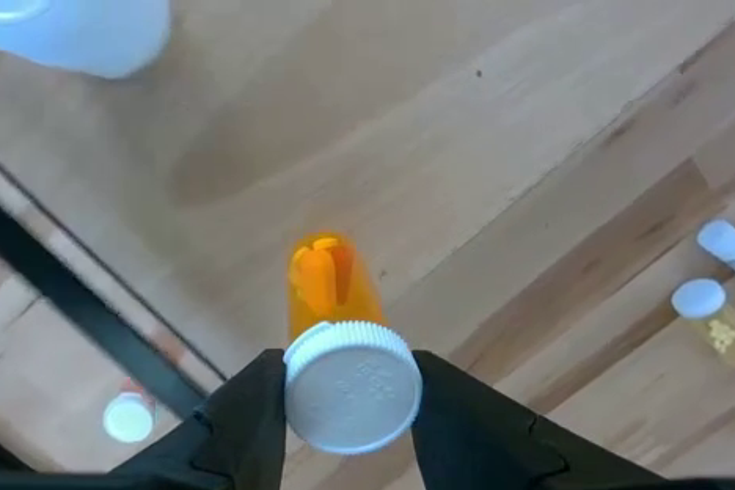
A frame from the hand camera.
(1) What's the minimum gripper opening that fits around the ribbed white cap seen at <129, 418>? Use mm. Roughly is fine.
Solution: 28 mm
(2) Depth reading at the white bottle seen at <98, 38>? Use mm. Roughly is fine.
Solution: 103 mm
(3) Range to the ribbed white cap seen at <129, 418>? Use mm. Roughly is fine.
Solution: 283 mm
